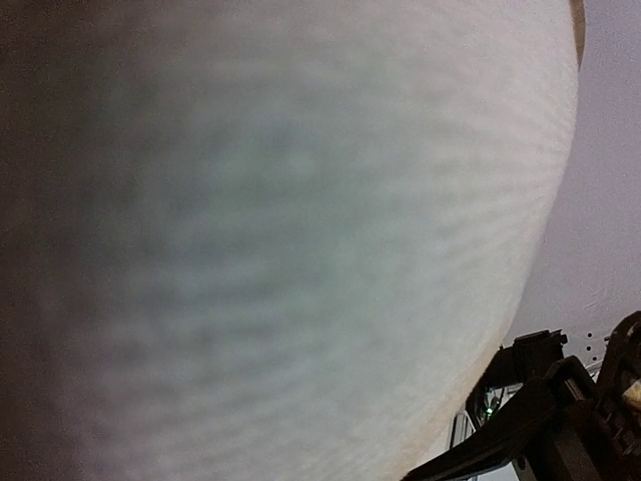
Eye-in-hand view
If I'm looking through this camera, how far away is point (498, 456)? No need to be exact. The camera is 12 cm from point (498, 456).
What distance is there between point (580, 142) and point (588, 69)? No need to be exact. About 12 cm, straight-line.
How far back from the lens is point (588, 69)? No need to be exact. That's 37 cm.
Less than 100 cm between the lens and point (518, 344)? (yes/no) yes
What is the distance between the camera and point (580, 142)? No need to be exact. It's roughly 42 cm from the lens.
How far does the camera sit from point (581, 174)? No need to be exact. The camera is 44 cm from point (581, 174).
